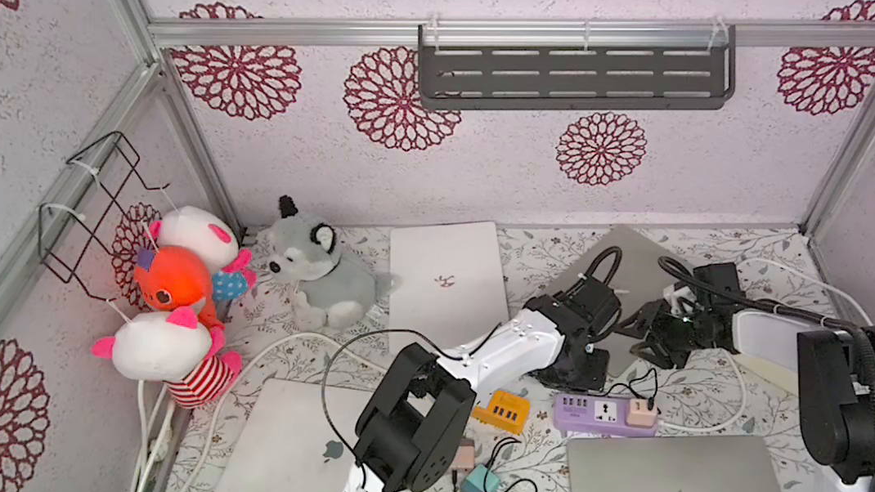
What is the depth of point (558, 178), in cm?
119.8
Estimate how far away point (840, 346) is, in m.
0.578
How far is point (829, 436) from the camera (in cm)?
55.8
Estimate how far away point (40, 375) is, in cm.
75.6
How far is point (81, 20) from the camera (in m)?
0.826
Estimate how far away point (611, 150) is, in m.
1.150
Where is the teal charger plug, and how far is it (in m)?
(482, 485), 0.866 m
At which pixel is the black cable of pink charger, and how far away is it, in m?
(455, 477), 0.901 m
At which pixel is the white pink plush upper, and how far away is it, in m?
(199, 231), 0.956 m
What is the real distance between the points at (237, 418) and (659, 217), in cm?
88.5
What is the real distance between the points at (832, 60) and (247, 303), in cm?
110.2
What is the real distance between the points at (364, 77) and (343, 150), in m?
0.161
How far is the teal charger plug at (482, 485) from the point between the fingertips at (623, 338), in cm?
34.7
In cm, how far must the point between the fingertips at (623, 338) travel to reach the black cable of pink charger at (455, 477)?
36.3
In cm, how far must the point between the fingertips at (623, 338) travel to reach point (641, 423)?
16.1
